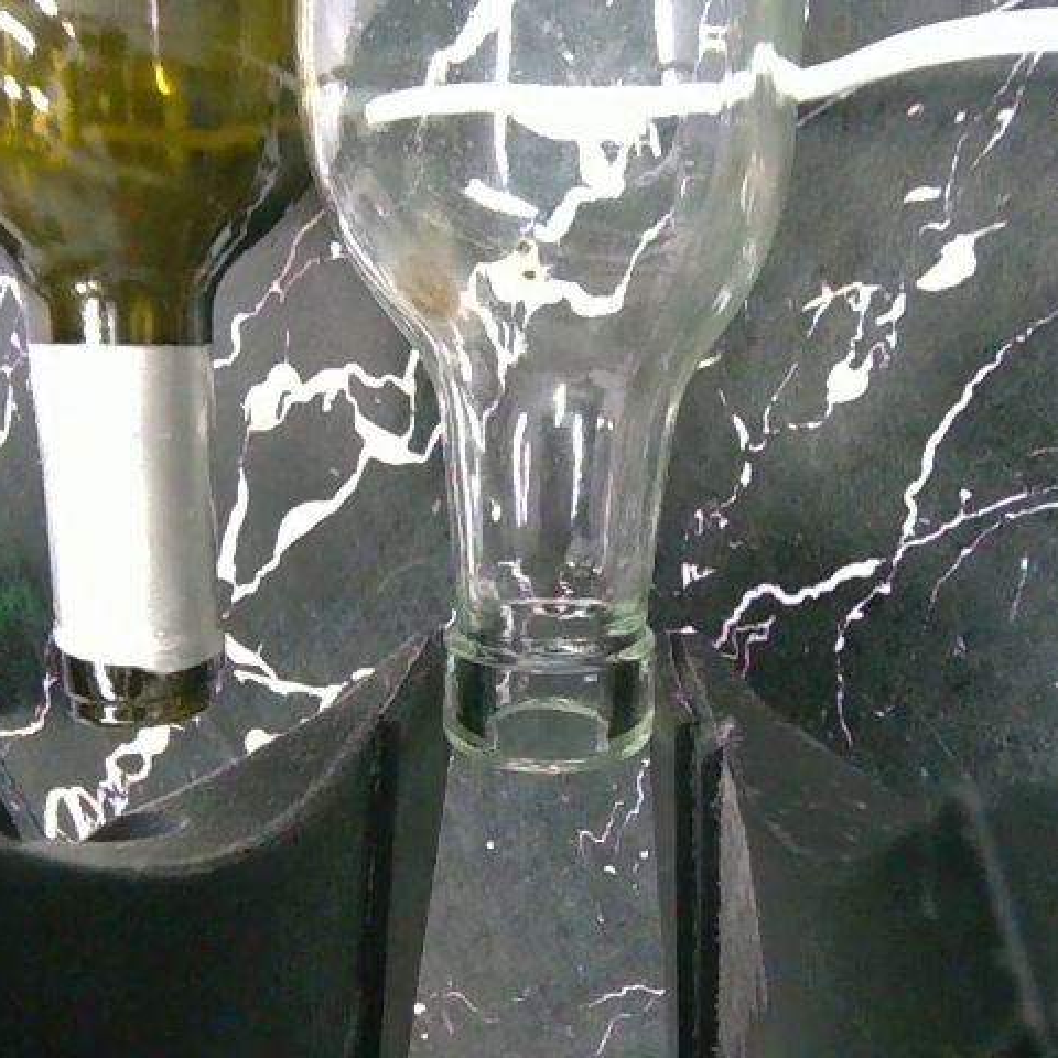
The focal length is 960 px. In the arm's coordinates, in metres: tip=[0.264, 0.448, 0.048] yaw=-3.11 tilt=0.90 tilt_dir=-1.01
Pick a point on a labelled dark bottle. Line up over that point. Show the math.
Labelled dark bottle: at (89, 120)
Where the gripper would land: (646, 619)
Offset right in the picture ≈ -0.057 m
Offset up in the picture ≈ 0.080 m
Picture right, in the arm's axes = (cos(yaw), sin(yaw)) = (cos(-3.11), sin(-3.11)) = (-1.000, -0.032)
Picture up, in the arm's axes = (-sin(yaw), cos(yaw)) = (0.032, -1.000)
Move = offset right × picture right + offset up × picture up = -0.057 × (-1.000, -0.032) + 0.080 × (0.032, -1.000) = (0.060, -0.078) m
New position = tip + move = (0.264, 0.448) + (0.060, -0.078) = (0.324, 0.370) m
Length of the move = √(0.060² + (-0.078)²) = 0.098 m
Lined up already (within 0.02 m)? 0.098 ≥ 0.02, so no
